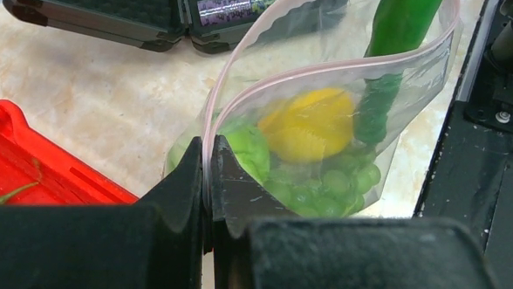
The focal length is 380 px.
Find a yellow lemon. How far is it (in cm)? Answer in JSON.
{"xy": [308, 127], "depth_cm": 16.1}
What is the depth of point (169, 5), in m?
0.526
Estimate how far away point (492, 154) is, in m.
0.404
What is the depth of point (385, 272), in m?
0.030
